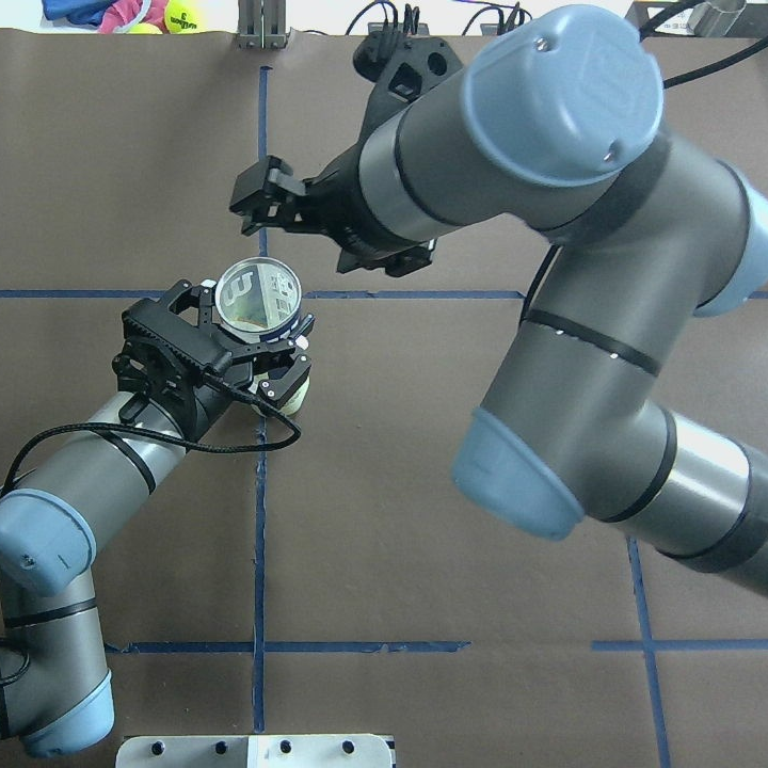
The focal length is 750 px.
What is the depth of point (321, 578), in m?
0.78
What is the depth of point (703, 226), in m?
0.37
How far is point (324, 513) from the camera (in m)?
0.80
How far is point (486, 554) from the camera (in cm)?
79.2
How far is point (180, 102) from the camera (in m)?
0.99
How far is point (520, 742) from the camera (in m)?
0.73
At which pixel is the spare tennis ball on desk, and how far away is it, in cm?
(179, 16), 112.3 cm
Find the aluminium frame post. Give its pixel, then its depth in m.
(261, 24), 0.992 m
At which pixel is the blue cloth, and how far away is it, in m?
(85, 14), 1.171 m
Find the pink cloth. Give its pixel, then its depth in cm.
(122, 13), 116.0 cm
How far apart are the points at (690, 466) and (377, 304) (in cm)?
53.0
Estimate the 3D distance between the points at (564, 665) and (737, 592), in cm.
20.6
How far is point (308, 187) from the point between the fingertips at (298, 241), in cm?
10.7
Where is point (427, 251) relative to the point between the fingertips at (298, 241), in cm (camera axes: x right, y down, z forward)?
9.2, 2.1, -7.4
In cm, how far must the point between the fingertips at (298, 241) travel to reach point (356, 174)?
16.4
